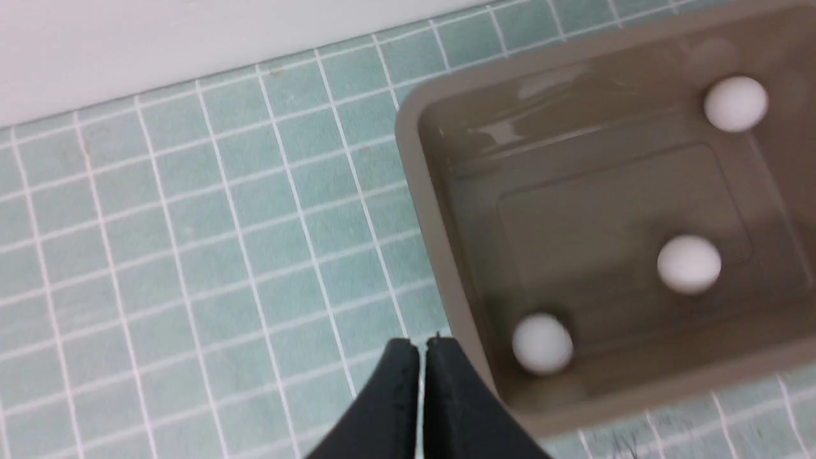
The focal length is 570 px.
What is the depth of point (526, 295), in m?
0.414
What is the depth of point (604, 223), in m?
0.425
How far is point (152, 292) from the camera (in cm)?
41.8
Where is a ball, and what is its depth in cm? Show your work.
Pixel: (690, 263)
Edge pixels: (689, 235), (689, 294)
Apparent span = 294 - 235 = 59 px
Actual span ~ 4.0 cm
Depth = focal length * actual span / apparent span = 570 * 4.0 / 59 = 38.6 cm
